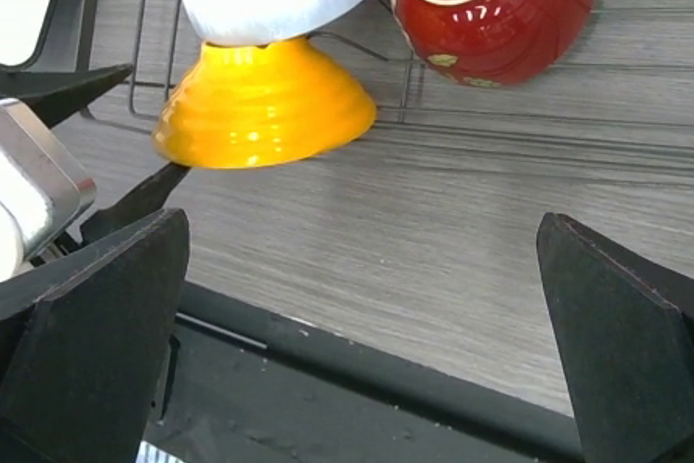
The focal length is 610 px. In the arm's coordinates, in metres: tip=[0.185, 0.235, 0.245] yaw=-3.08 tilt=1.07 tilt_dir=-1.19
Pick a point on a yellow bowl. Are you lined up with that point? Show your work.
Yellow bowl: pixel (276, 103)
Going straight down, the gripper lands at: (570, 228)
Gap right in the image ≈ -0.114 m
Gap up in the image ≈ 0.061 m
Image right, in the arm's axes = (cos(yaw), sin(yaw)) = (cos(-3.08), sin(-3.08)) = (-0.998, -0.062)
Image up, in the arm's axes = (-sin(yaw), cos(yaw)) = (0.062, -0.998)
Move = gap right × image right + gap up × image up = -0.114 × (-0.998, -0.062) + 0.061 × (0.062, -0.998) = (0.118, -0.054) m
New position = tip + move = (0.185, 0.235) + (0.118, -0.054) = (0.303, 0.181) m
Distance to move = √(0.118² + (-0.054)²) = 0.130 m
Lined up (within 0.02 m)? 0.130 ≥ 0.02, so no
